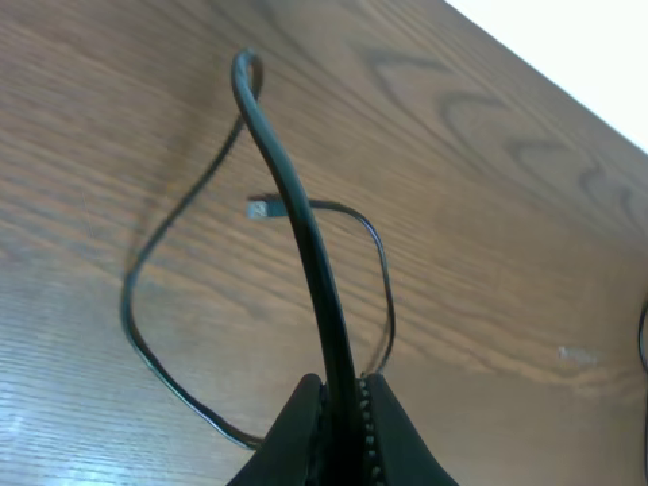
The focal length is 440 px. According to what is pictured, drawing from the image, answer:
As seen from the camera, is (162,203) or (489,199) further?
(489,199)

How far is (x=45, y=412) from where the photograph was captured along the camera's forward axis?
28.9 centimetres

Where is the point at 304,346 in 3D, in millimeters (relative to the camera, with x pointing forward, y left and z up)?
(370, 16, -87)

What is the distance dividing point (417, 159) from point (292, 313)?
0.191 metres

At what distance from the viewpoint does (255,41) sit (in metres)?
0.352

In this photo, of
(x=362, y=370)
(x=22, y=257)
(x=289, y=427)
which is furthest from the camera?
(x=362, y=370)

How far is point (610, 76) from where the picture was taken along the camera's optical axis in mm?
480

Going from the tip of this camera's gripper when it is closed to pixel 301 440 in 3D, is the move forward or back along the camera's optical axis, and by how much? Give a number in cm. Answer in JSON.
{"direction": "back", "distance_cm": 2.9}

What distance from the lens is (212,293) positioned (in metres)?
0.336

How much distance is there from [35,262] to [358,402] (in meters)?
0.279

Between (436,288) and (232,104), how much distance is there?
254 mm

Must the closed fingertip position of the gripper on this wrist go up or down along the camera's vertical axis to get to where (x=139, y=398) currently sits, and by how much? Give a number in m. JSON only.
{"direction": "down", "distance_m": 0.076}

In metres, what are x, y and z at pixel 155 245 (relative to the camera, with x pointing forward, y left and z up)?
(0.319, 0.120, -0.002)

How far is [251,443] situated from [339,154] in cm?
25.0

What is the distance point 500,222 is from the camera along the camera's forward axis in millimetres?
474

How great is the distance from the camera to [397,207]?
41.2 centimetres

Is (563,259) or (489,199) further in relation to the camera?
(563,259)

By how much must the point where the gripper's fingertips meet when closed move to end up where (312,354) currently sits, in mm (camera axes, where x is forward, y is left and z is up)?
(278, 13, -61)

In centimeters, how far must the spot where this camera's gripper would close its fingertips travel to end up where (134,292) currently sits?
25.6

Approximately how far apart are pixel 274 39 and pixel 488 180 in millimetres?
261

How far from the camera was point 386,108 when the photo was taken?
0.407 metres

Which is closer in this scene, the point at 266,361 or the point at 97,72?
the point at 97,72

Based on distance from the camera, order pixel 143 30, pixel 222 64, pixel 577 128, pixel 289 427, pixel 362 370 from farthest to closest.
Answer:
pixel 577 128, pixel 362 370, pixel 222 64, pixel 143 30, pixel 289 427

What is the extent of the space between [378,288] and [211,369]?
16.1cm

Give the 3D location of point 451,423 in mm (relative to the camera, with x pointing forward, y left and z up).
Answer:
(442, -131, -185)

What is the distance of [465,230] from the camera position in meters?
0.450

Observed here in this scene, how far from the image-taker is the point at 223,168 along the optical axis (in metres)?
0.340
